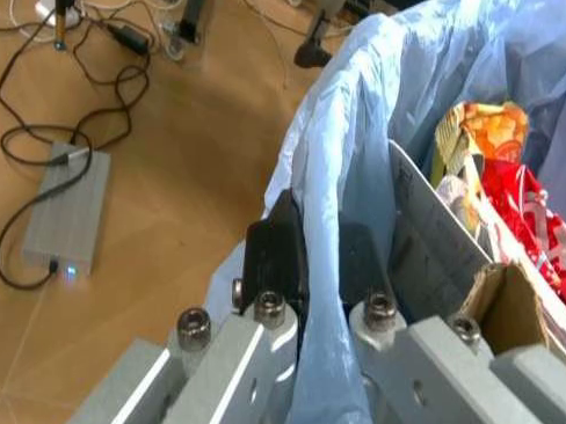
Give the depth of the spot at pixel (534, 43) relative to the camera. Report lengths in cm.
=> The camera is 15.4 centimeters from the spot at pixel (534, 43).
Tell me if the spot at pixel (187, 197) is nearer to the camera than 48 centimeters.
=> No.
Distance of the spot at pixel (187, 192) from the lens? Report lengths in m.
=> I'd say 1.033 meters.
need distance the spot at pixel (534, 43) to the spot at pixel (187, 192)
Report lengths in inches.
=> About 37.5 inches.
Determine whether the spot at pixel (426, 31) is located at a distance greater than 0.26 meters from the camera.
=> No.
